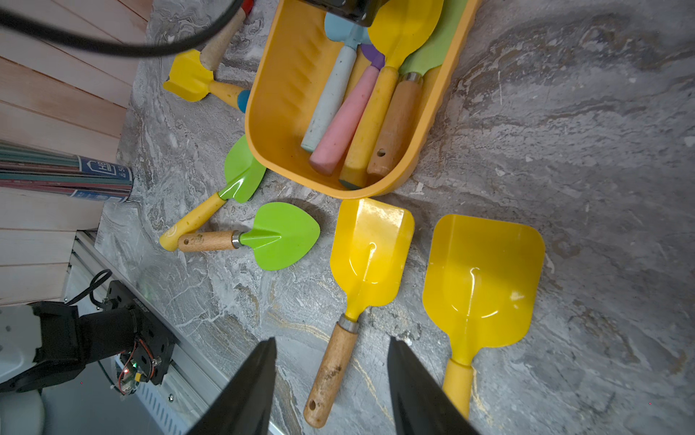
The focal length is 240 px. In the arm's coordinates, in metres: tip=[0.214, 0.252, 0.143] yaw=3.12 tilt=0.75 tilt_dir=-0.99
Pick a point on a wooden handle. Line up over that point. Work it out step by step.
Wooden handle: at (333, 371)
Where the gripper would land: (406, 296)
Gap right in the picture ≈ -0.059 m
Gap up in the picture ≈ -0.060 m
Picture right, in the arm's axes = (cos(yaw), sin(yaw)) = (cos(3.12), sin(3.12)) = (-1.000, 0.022)
Picture up, in the arm's axes = (-sin(yaw), cos(yaw)) = (-0.022, -1.000)
Move = gap right · picture right + gap up · picture up = -0.059 · (-1.000, 0.022) + (-0.060) · (-0.022, -1.000) = (0.060, 0.059) m
New position = tip + move = (0.214, 0.252) + (0.060, 0.059) = (0.274, 0.311) m
Length of the move = √(0.060² + 0.059²) = 0.084 m
Lined up before moving (within 0.02 m)? 0.084 ≥ 0.02, so no
